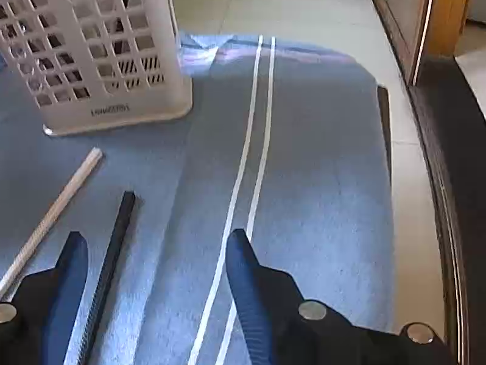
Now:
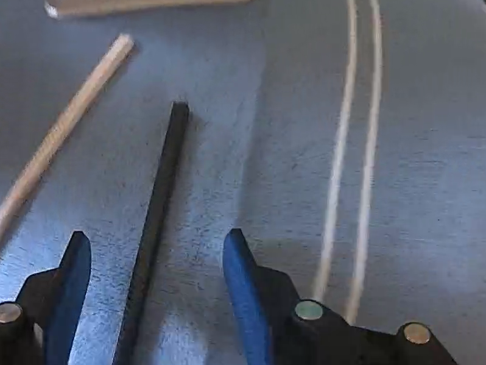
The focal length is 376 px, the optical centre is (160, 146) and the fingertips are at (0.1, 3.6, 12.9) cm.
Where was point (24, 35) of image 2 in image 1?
[28, 147]
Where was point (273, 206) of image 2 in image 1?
[184, 252]
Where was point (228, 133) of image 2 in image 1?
[158, 208]
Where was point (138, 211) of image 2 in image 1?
[99, 259]
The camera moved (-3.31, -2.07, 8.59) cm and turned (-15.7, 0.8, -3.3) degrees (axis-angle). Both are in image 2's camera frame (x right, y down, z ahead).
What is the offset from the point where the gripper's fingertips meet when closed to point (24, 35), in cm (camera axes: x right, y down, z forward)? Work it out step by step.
In image 1: (28, 147)
Lens distortion: too large to triangulate
Estimated depth ≈ 21.3 cm
Right of the camera ≈ -8.4 cm
Down from the camera ≈ -6.8 cm
From the fingertips = (right, down, depth) − fingertips = (-8.4, -6.8, 21.3) − (0.1, 3.6, 12.9) = (-8.5, -10.4, 8.4) cm
Would closing now pinch that exact spot? no
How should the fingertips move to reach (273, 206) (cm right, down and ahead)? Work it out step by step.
In image 1: (184, 252)
Lens distortion: small
Corrected for the turn = (184, 252) rotated by (15.7, -0.8, 3.3) degrees = (175, 147)
Disparity in x = 175 − 273 = -98 px
Pixels from centre = 175 − 160 = 15 px
Depth = (focal length × move right − pixels from centre × move ahead) / disparity = (376 × (-3.31) − 15 × 8.59) / (-98) = (-1244.56 − 128.85) / (-98) = -1373.41 / (-98) = 14.0 cm
Right of the camera ≈ 4.4 cm
Down from the camera ≈ 2.3 cm
From the fingertips = (right, down, depth) − fingertips = (4.4, 2.3, 14.0) − (0.1, 3.6, 12.9) = (4.3, -1.3, 1.1) cm
Would closing now pinch that exact spot? maybe
